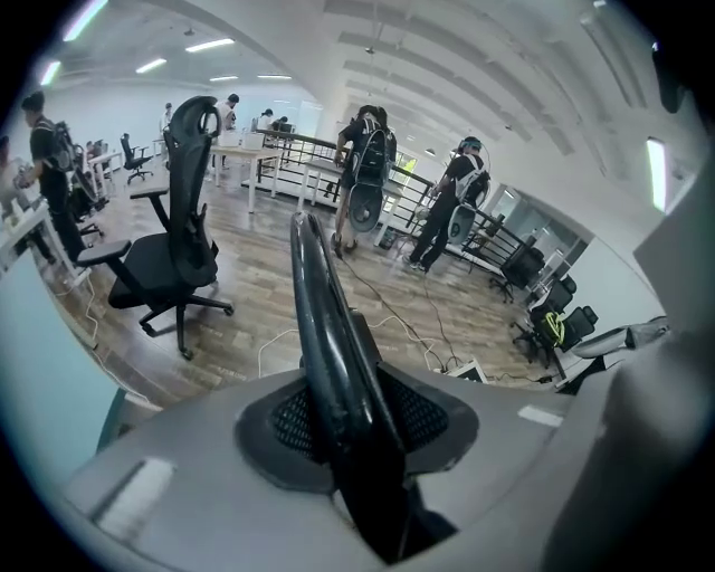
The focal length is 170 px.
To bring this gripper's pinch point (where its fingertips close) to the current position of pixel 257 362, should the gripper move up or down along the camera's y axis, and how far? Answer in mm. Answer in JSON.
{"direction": "down", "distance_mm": 411}

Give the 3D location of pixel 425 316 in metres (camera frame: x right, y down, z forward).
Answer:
(0.683, 0.345, 1.576)

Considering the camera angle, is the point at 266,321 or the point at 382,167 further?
the point at 382,167

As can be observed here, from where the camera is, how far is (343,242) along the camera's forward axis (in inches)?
79.88

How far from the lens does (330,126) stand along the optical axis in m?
3.921

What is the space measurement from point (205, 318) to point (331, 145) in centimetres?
272.5

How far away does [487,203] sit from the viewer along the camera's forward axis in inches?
170.50

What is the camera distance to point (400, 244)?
2621 mm

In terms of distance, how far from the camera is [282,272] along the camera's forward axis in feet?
4.576

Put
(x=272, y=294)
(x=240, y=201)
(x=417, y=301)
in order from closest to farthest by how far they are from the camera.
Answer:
1. (x=272, y=294)
2. (x=417, y=301)
3. (x=240, y=201)

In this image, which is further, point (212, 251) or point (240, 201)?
point (240, 201)

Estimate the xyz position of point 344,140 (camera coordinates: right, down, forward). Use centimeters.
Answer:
(-9.8, -124.4, 121.8)

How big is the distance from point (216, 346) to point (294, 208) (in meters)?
2.165

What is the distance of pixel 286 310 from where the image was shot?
1151mm

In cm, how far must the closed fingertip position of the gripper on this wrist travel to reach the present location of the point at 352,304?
129.9

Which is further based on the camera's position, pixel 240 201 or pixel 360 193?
pixel 240 201

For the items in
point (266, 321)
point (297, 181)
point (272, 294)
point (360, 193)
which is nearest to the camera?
point (266, 321)

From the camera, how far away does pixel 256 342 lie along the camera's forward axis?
0.913 meters

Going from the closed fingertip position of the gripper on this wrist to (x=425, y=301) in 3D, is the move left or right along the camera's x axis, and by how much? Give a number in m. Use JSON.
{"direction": "right", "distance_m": 0.748}

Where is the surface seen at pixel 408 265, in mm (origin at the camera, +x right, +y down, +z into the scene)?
(705, -223, 2201)

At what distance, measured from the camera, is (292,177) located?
273.5 centimetres

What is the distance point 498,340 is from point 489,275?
7.166ft

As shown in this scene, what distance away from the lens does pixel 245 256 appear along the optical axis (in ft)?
4.491

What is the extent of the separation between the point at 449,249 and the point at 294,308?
3.203 metres

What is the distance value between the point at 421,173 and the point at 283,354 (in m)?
5.548

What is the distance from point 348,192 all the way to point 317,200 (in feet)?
4.503

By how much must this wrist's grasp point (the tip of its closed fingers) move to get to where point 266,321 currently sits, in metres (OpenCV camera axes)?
(-0.606, 0.211, 0.927)
